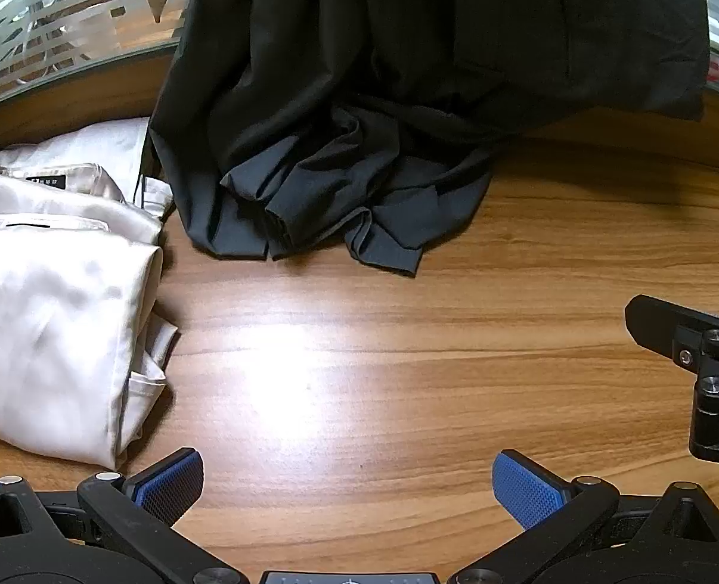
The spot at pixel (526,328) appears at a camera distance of 360 mm.
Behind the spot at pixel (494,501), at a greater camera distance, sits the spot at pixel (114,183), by 67 mm.
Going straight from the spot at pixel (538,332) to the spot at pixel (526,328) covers 12 mm.
